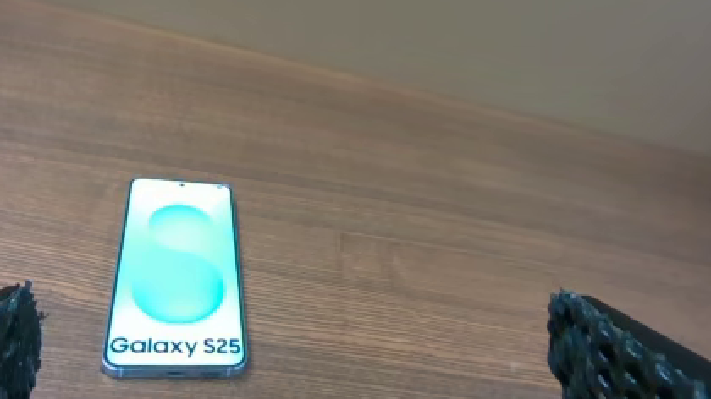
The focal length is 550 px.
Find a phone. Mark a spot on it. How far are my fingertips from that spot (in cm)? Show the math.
Where the fingertips would meet: at (300, 319), depth: about 9.5 cm
Phone: at (175, 332), depth: about 27.6 cm
Ahead = object depth - fingertip depth = 27.6 - 9.5 = 18.1 cm
Right of the fingertips: about -6.5 cm
Down from the fingertips: about 7.1 cm
Total distance = sqrt(ahead^2 + right^2 + down^2) = sqrt(18.1^2 + (-6.5)^2 + 7.1^2) = 20.5 cm
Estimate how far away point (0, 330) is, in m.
0.08
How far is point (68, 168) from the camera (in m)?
0.37
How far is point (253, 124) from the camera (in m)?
0.48
